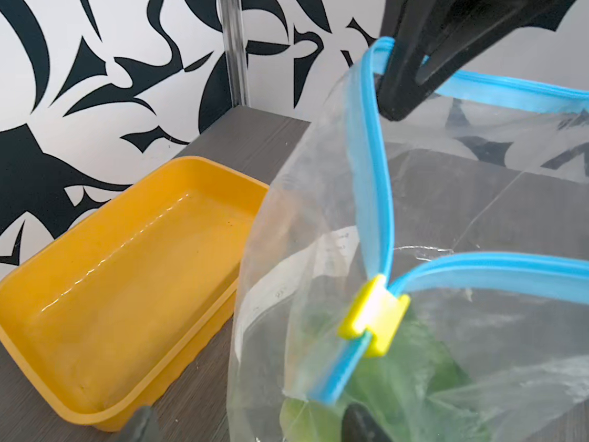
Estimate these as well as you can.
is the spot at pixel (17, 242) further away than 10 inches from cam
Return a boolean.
true
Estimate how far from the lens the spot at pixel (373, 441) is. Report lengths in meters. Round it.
0.08 meters
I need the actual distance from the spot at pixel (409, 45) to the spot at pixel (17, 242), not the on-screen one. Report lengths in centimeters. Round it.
56 centimeters
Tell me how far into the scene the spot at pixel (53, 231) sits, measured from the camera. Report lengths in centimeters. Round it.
51 centimeters
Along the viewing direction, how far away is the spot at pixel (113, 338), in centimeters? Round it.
40 centimeters
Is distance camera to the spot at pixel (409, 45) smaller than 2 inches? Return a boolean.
false
